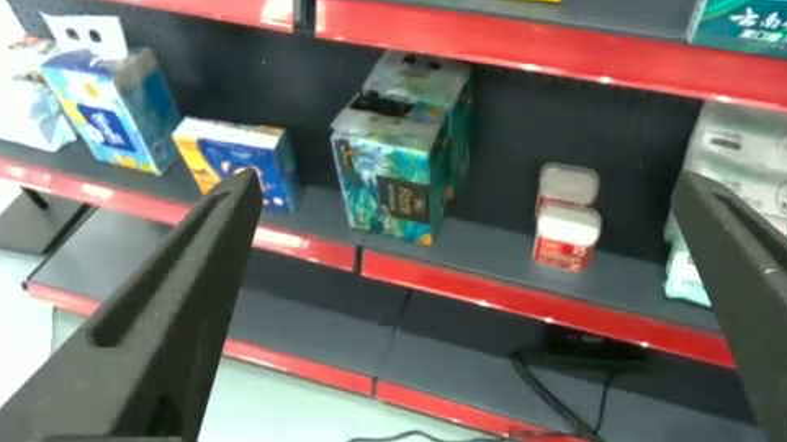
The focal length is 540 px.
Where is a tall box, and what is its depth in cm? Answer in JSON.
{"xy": [388, 133], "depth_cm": 67.9}
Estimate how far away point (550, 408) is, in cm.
100.5
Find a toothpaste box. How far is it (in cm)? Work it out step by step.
Location: (112, 92)
Edge pixels: (92, 53), (152, 173)
Apparent size = √((152 - 92)² + (173 - 53)²) = 134 px
Physical size ≈ 20.7 cm
Distance = focal length × physical size / apparent size = 540 × 20.7 / 134 = 83.4 cm
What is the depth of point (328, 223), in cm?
83.3
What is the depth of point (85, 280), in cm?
131.2
